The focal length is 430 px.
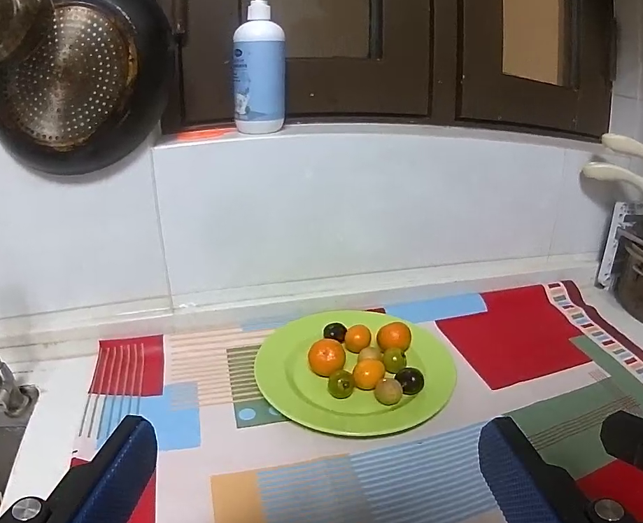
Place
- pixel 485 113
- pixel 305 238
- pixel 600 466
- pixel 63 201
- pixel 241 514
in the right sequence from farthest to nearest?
1. pixel 485 113
2. pixel 305 238
3. pixel 63 201
4. pixel 600 466
5. pixel 241 514

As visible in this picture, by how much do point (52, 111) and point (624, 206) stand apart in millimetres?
829

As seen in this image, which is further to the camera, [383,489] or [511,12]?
[511,12]

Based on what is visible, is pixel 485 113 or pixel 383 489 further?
pixel 485 113

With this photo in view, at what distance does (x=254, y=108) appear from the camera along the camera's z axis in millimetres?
463

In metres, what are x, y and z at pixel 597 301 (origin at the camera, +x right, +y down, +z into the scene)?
(0.476, 0.058, 0.630)

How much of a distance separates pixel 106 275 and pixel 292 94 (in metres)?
0.325

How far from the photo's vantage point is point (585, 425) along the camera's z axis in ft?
1.225

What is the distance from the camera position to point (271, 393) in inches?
16.20

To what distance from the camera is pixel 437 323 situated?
22.13 inches

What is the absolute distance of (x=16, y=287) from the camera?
1.483 ft

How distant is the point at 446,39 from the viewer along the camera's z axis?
53.8cm

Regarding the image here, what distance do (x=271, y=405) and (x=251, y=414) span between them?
24mm

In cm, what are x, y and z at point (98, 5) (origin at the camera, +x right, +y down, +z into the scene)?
(-21.6, -25.8, 32.7)

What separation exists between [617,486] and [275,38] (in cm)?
58.1

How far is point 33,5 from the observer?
0.934ft

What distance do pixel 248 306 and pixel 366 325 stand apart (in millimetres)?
151

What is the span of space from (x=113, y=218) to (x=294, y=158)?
222 mm

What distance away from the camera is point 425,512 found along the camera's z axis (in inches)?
11.67

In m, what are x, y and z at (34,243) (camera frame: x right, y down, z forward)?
(-0.349, -0.029, 0.440)

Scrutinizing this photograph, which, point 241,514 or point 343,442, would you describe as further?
point 343,442

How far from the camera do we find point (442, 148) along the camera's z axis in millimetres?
530

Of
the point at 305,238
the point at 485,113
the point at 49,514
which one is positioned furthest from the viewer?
the point at 485,113
